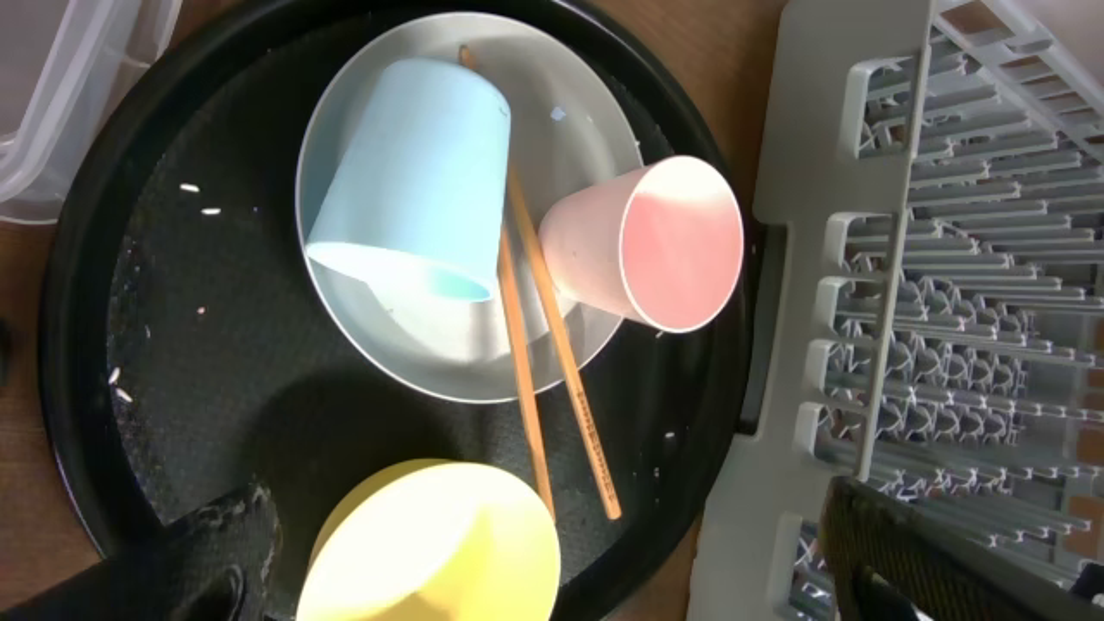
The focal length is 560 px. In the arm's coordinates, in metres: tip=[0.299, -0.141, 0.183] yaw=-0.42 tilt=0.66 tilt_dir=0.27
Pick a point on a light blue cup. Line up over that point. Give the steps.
Light blue cup: pixel (416, 180)
Going straight down, the gripper lands at: (337, 363)
Gap right in the image ~ 0.017 m
Gap up in the image ~ 0.075 m
Image right, in the arm's axes = (cos(yaw), sin(yaw)) = (cos(-0.42), sin(-0.42)) = (0.913, -0.408)
Image up, in the arm's axes = (-sin(yaw), cos(yaw)) = (0.408, 0.913)
Move = gap right * image right + gap up * image up = 0.017 * (0.913, -0.408) + 0.075 * (0.408, 0.913) = (0.046, 0.062) m
Target = tip + move = (0.299, -0.141) + (0.046, 0.062) = (0.345, -0.079) m
Distance to move = sqrt(0.046**2 + 0.062**2) = 0.077 m
Already lined up (within 0.02 m)? 0.077 >= 0.02, so no
